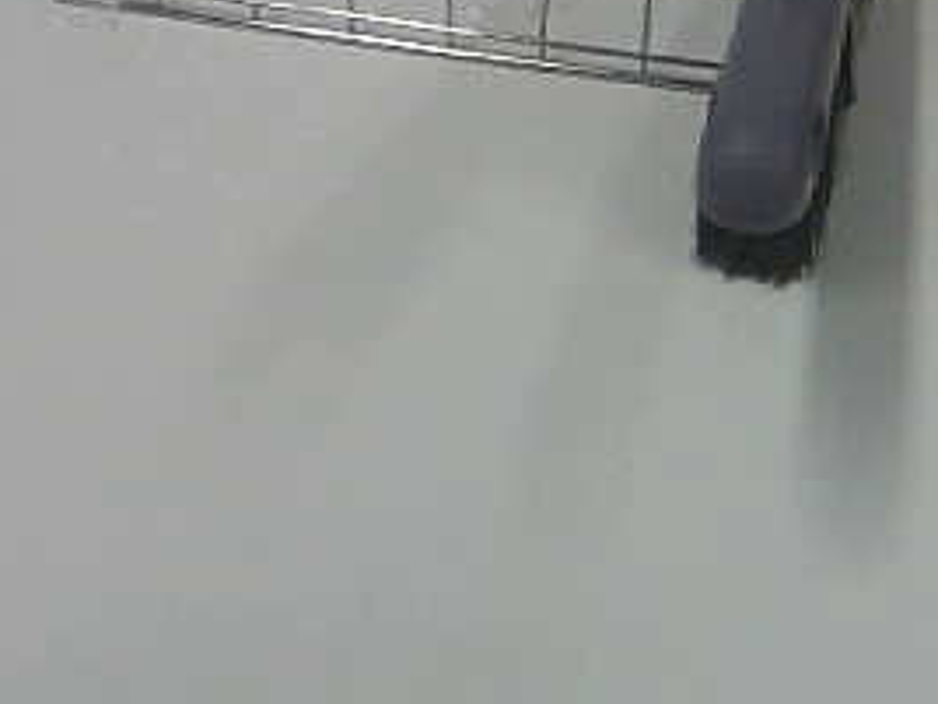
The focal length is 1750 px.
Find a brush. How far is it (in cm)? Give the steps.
Location: (785, 12)
Opposite edges: (740, 4), (853, 28)
Size in pixels = sqrt((853 - 740)^2 + (28 - 4)^2) = 116 px
Actual size ≈ 3.7 cm
Depth = focal length * actual size / size in pixels = 1750 * 3.7 / 116 = 55.8 cm
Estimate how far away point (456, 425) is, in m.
0.511
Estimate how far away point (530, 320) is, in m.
0.548
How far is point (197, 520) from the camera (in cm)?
47.6
